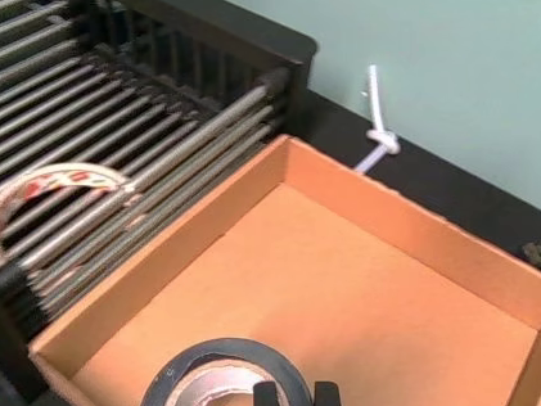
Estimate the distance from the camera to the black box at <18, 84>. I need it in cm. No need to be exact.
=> 40 centimetres
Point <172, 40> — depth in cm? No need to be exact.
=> 37 centimetres
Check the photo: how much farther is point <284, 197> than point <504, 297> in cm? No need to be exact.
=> 6 centimetres
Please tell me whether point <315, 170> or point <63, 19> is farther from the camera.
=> point <63, 19>
